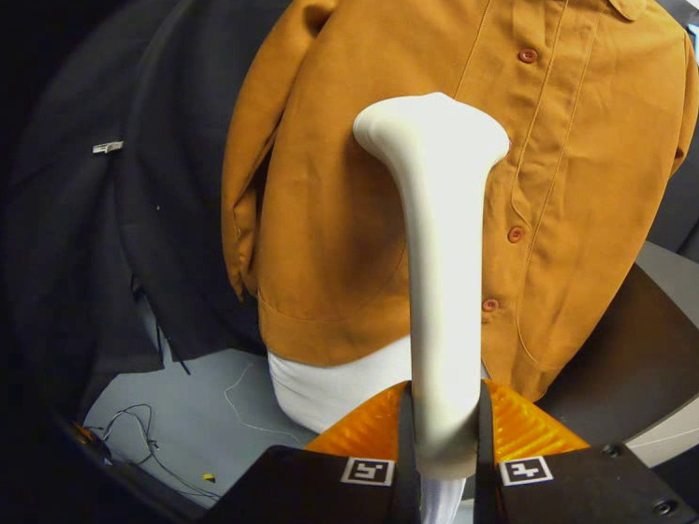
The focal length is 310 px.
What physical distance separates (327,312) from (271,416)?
940 millimetres

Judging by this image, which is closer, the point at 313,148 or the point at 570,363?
the point at 313,148

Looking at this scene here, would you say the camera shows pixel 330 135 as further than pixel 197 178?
No

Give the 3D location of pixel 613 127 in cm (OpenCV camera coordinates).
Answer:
(20.5, -13.2, 15.8)

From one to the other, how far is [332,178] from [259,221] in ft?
0.344

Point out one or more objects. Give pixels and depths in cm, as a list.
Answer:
- white plastic garment steamer (440, 279): 12.2 cm

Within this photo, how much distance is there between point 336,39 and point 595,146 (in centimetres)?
23.7

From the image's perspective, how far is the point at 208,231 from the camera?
0.762 m

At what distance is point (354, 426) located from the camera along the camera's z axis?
0.100 metres

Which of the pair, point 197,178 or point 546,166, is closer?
point 546,166

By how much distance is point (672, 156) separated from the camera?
143 mm

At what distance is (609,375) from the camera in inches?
7.41

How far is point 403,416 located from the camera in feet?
0.336

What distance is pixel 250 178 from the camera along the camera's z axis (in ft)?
0.854

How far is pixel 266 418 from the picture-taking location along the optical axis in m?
0.945

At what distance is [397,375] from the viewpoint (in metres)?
0.281

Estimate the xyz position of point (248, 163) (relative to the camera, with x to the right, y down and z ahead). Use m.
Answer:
(-0.095, -0.095, 0.250)
